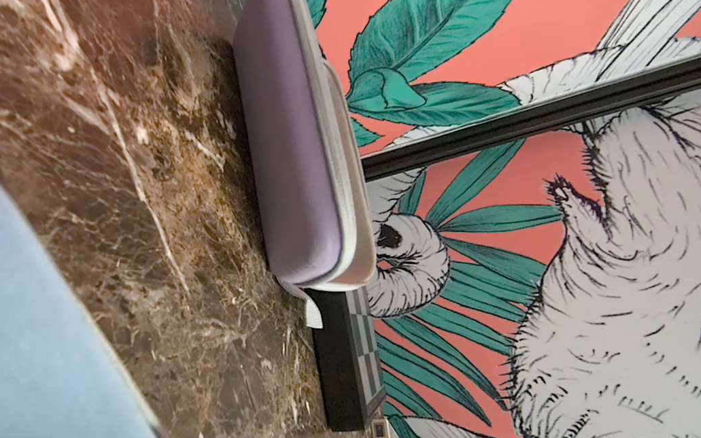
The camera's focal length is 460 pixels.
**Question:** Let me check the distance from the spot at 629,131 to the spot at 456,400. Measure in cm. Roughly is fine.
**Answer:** 44 centimetres

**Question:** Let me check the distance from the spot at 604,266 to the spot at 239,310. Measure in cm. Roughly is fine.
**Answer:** 64 centimetres

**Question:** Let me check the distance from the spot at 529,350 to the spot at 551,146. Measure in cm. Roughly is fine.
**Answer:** 29 centimetres

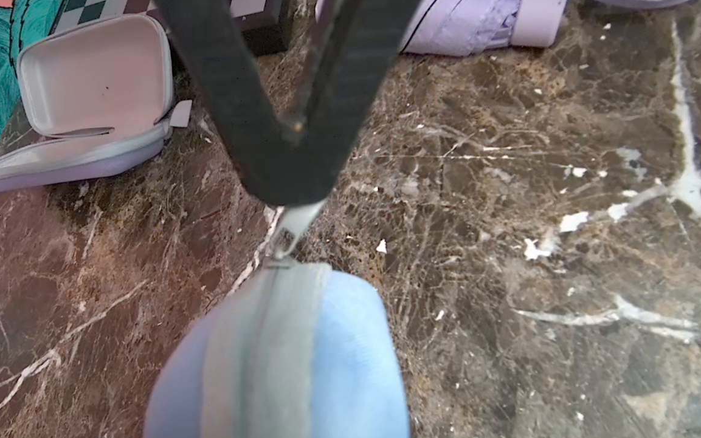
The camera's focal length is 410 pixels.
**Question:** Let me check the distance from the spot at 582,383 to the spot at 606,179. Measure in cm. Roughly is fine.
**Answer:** 10 centimetres

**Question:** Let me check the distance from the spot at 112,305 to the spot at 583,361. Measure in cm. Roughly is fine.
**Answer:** 30 centimetres

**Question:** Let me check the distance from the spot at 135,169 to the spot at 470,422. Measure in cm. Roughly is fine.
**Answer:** 31 centimetres

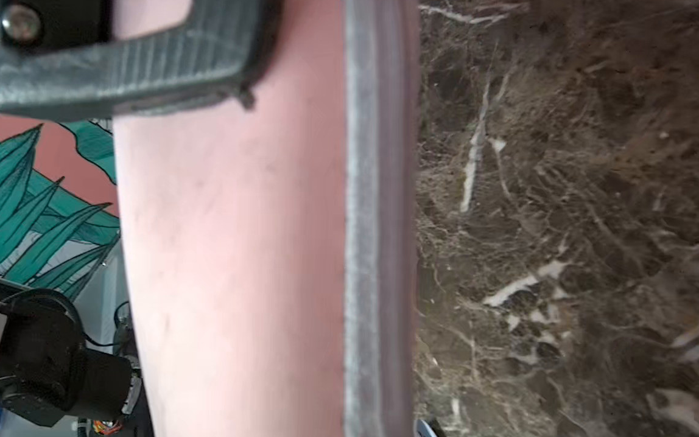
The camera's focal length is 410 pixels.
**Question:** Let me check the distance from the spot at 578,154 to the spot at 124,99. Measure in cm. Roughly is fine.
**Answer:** 23 centimetres

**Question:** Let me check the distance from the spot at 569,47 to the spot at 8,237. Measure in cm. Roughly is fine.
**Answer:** 73 centimetres

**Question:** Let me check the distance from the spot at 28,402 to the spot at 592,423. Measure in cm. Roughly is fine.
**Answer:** 40 centimetres

